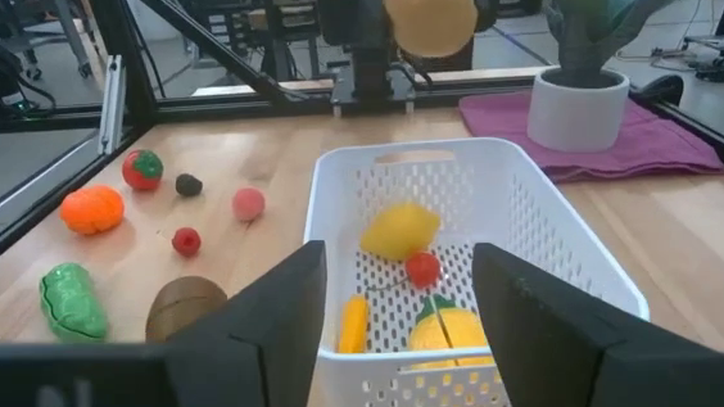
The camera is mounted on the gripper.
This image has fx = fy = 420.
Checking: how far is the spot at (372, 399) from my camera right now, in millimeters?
191 mm
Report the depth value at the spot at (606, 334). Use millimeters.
61 mm
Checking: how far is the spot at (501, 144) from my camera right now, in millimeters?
317 mm
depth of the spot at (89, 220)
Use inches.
15.3 in
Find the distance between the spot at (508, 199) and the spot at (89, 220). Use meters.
0.378 m
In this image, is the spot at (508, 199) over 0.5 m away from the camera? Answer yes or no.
No
